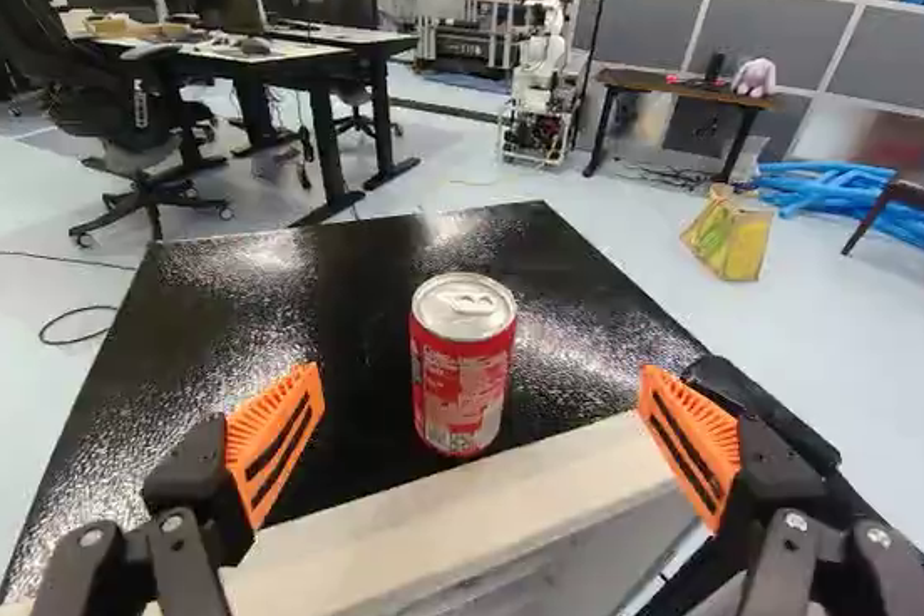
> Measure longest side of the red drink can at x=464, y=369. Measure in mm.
114mm
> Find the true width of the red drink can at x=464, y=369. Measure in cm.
5.2cm
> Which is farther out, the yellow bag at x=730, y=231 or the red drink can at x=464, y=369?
the yellow bag
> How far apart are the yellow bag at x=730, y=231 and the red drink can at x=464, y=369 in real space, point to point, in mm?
2078mm
